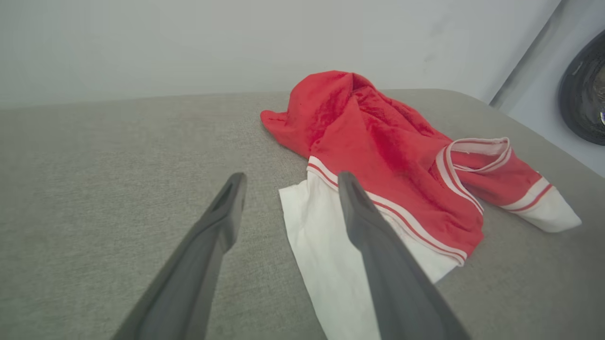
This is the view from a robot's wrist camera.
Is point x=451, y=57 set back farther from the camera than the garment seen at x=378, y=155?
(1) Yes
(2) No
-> 1
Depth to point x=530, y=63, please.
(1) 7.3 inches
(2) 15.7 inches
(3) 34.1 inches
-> 3
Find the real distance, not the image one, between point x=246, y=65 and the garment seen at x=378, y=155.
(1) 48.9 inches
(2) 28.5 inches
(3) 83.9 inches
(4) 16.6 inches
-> 4
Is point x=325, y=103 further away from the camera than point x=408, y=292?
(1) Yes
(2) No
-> 1
